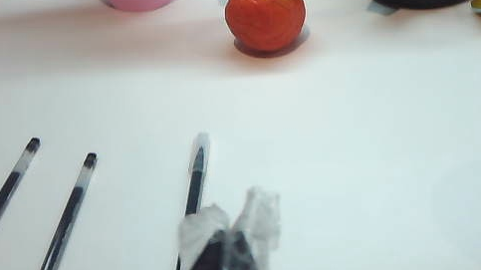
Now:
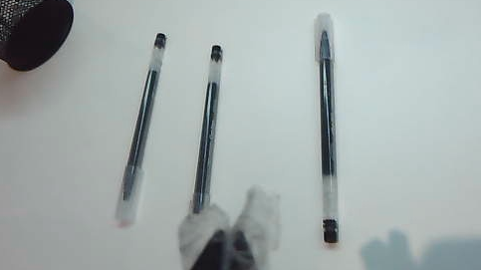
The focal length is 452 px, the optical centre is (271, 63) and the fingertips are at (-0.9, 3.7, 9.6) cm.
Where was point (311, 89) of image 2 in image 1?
[179, 197]
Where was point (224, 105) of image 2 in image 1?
[86, 209]
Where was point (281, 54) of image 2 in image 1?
[156, 165]
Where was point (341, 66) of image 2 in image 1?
[211, 179]
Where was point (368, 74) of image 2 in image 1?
[235, 187]
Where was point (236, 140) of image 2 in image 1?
[90, 242]
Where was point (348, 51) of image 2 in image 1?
[219, 166]
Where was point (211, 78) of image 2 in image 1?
[79, 183]
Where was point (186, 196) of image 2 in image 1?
out of view
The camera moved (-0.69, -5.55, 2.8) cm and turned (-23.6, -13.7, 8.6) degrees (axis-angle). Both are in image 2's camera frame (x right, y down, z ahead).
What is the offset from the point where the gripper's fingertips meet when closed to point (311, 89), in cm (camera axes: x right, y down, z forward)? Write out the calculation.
Match in image 1: (179, 197)
Lens distortion: small
Corrected for the turn = (179, 197) rotated by (23.6, 13.7, -8.6) degrees = (297, 10)
Parallax in y = 10 - 89 = -79 px
Pixels from centre = 10 - 63 = -53 px
Depth = (focal length × move down - pixels from centre × move ahead) / parallax = (452 × (-5.55) - (-53) × 2.8) / (-79) = (-2508.6 - (-148.4)) / (-79) = -2360.2 / (-79) = 29.9 cm
Right of the camera = (x - centre x) × depth / focal length = (311 - 271) × 29.9 / 452 = 2.6 cm
Down from the camera = (y - centre y) × depth / focal length = (89 - 63) × 29.9 / 452 = 1.7 cm
Offset = (right, down, depth) - fingertips = (2.6, 1.7, 29.9) - (-0.9, 3.7, 9.6) = (3.5, -2.0, 20.3) cm
Between the fingers? no
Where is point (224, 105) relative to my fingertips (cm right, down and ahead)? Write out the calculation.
Match in image 1: (86, 209)
Lens distortion: small
Corrected for the turn = (86, 209) rotated by (23.6, 13.7, -8.6) degrees = (217, 30)
Parallax in y = 30 - 105 = -75 px
Pixels from centre = 30 - 63 = -33 px
Depth = (focal length × move down - pixels from centre × move ahead) / parallax = (452 × (-5.55) - (-33) × 2.8) / (-75) = (-2508.6 - (-92.4)) / (-75) = -2416.2 / (-75) = 32.2 cm
Right of the camera = (x - centre x) × depth / focal length = (224 - 271) × 32.2 / 452 = -3.3 cm
Down from the camera = (y - centre y) × depth / focal length = (105 - 63) × 32.2 / 452 = 3.0 cm
Offset = (right, down, depth) - fingertips = (-3.3, 3.0, 32.2) - (-0.9, 3.7, 9.6) = (-2.4, -0.7, 22.6) cm
Between the fingers? no
